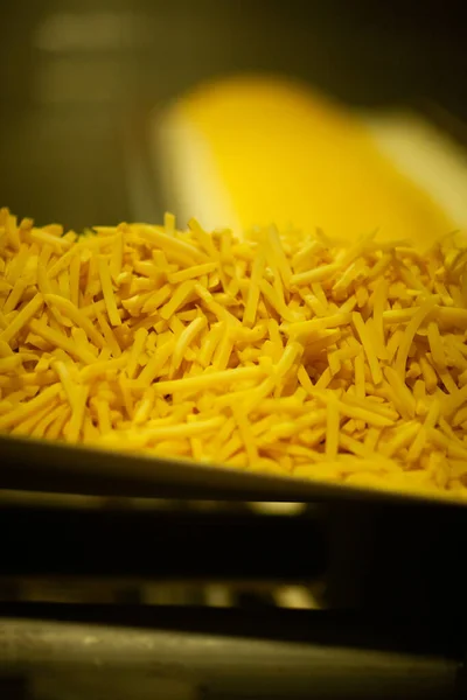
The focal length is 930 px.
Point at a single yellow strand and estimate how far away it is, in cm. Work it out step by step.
Position in the image: (209, 380)
Opposite edges: (157, 390), (264, 371)
Apparent size = √((264 − 157)² + (390 − 371)²) = 109 px
Actual size ≈ 4.2 cm
Distance from the camera = focal length × actual size ÷ apparent size = 930 × 4.2 ÷ 109 = 35.8 cm
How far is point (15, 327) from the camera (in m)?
0.372
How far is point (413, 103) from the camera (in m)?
0.518
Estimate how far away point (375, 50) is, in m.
0.526
